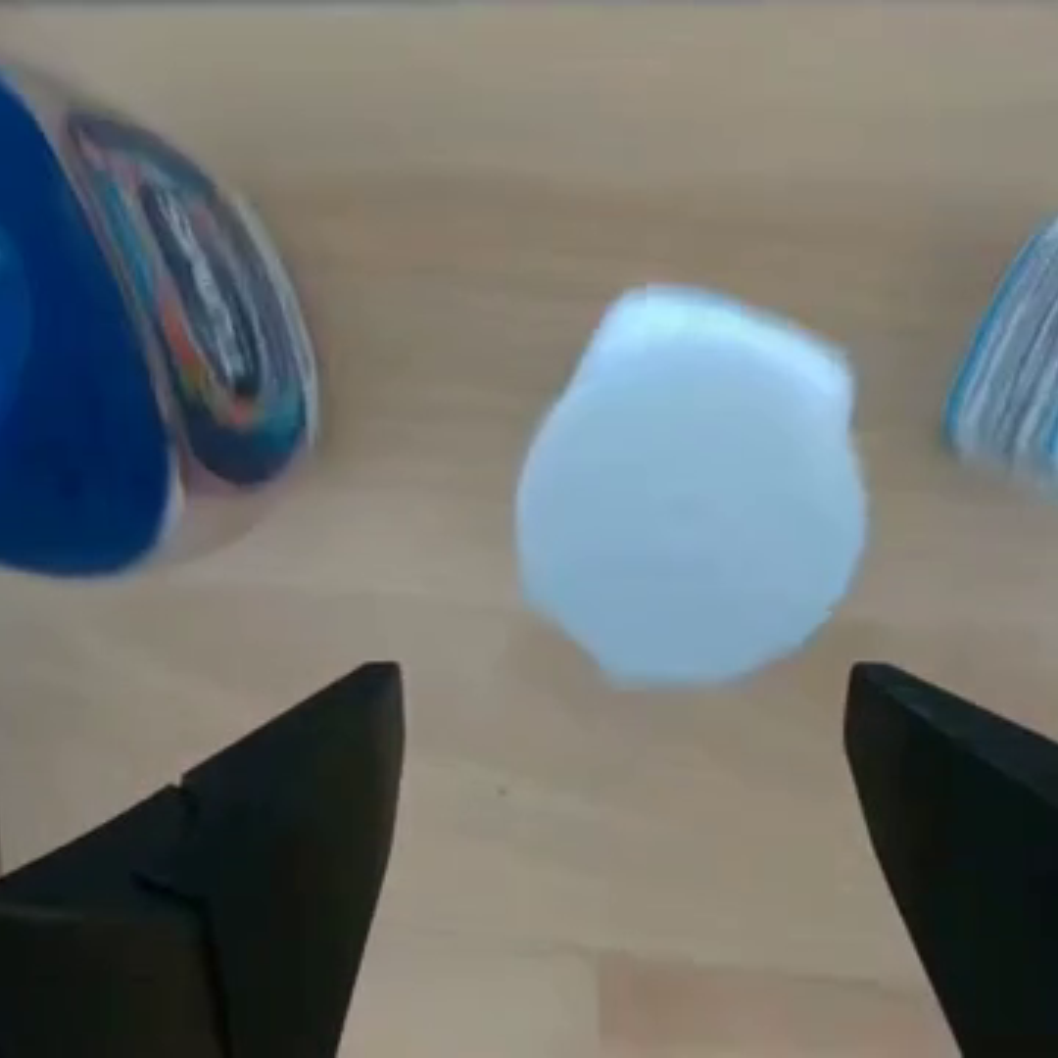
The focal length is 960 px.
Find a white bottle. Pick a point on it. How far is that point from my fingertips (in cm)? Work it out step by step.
Where the fingertips would meet: at (637, 697), depth ≈ 10.9 cm
White bottle: at (692, 489), depth ≈ 10.6 cm
Ahead = object depth − fingertip depth = 10.6 − 10.9 = -0.3 cm
Right of the fingertips ≈ 0.6 cm
Down from the fingertips ≈ -2.4 cm
Distance = √(ahead² + right² + down²) = √((-0.3)² + 0.6² + (-2.4)²) = 2.5 cm
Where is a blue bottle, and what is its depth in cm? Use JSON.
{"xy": [7, 289], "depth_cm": 10.9}
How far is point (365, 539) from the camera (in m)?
0.200
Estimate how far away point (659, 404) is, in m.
0.104
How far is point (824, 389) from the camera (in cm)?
10.9
